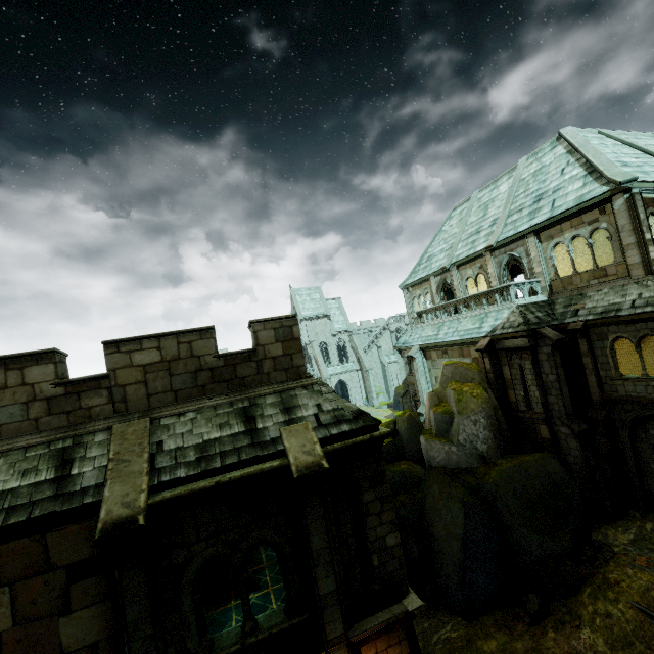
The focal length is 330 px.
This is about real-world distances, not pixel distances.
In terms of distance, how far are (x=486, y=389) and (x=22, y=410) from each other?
18.1 metres

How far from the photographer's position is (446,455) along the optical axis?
16375 millimetres

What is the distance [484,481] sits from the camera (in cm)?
1424

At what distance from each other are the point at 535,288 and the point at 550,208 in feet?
14.2

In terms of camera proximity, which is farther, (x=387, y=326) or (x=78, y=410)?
(x=387, y=326)

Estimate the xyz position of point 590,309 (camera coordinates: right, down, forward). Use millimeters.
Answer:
(12441, -846, 15461)

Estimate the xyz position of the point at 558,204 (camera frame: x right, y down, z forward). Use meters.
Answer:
(12.28, -6.48, 17.34)

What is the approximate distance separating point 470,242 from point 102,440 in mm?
24050

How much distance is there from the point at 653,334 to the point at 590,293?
10.8 ft

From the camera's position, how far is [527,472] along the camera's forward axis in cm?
1453

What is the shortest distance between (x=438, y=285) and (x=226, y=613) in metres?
23.9

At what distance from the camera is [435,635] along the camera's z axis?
12.6 metres

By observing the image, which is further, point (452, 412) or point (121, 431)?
point (452, 412)

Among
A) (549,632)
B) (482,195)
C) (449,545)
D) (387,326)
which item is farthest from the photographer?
(387,326)

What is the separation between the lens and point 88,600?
21.1ft

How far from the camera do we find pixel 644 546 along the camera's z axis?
12781 millimetres

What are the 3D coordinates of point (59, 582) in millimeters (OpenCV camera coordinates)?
(-5184, 4966, 6344)

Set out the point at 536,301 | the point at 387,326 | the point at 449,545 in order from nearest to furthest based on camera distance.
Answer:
the point at 449,545
the point at 536,301
the point at 387,326

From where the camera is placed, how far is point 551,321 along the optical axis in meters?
16.5

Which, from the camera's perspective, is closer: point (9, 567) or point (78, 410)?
point (9, 567)

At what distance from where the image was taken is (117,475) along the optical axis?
705 centimetres

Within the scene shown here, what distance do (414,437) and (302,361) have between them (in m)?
13.1

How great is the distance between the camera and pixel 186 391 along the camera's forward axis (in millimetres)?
8641
